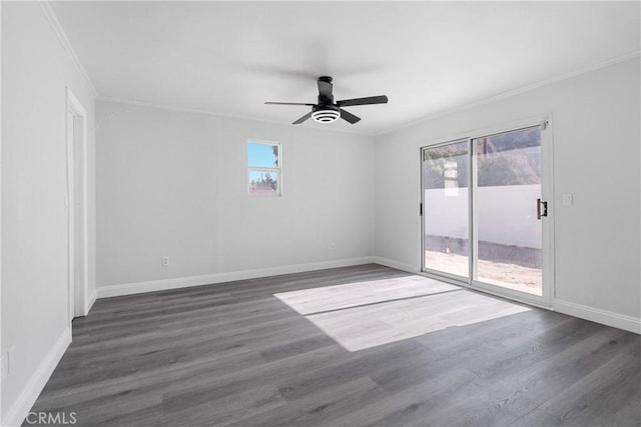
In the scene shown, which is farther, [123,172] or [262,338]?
[123,172]

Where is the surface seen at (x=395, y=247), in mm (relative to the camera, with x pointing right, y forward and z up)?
(1411, 5941, -644)

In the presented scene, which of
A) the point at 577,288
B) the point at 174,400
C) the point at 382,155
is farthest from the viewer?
the point at 382,155

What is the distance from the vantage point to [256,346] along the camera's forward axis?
2.71 meters

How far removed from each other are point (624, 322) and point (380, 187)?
13.2ft

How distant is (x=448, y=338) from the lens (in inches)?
112

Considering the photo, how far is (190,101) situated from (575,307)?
5.26 metres

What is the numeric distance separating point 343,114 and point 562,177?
2546 millimetres

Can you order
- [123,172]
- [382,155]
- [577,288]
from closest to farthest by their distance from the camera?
1. [577,288]
2. [123,172]
3. [382,155]

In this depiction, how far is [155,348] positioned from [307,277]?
2.77m

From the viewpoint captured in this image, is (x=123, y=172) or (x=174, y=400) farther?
(x=123, y=172)

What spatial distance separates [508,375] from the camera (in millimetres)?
2230

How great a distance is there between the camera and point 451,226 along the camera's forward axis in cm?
492

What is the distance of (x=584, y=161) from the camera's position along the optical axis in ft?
10.9

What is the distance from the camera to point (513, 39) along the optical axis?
8.83 feet

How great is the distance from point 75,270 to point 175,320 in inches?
49.2

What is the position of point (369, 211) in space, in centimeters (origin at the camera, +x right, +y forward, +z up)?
(98, 637, 4)

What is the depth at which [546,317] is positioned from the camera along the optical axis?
336 centimetres

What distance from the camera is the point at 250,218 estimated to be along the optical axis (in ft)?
16.9

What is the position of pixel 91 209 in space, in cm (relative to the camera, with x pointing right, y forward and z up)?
(-284, 391, 5)

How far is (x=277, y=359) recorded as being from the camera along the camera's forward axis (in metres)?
2.48

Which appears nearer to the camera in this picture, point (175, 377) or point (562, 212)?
point (175, 377)

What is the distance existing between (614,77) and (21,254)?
16.6 ft
